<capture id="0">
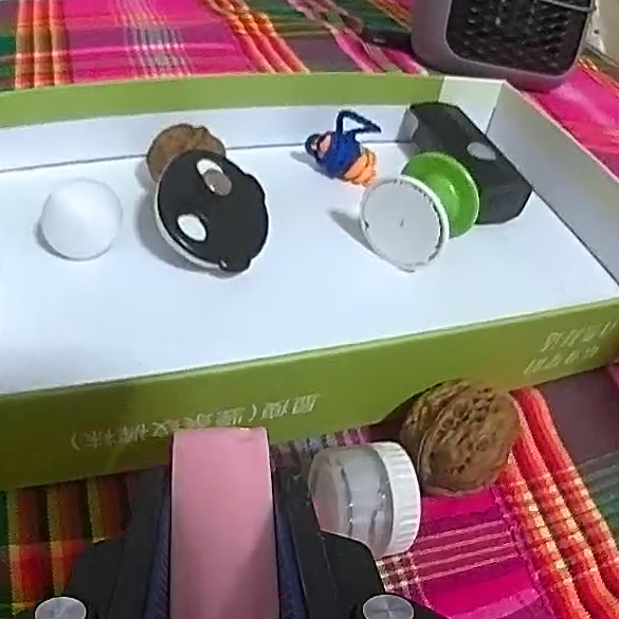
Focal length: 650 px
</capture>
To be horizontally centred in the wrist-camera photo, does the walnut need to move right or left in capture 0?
Left
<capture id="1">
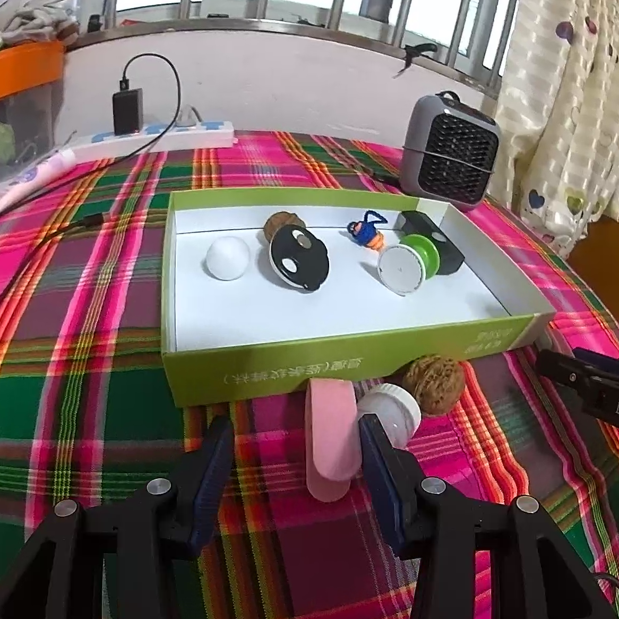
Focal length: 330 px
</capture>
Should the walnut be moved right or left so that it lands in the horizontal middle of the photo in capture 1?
Left
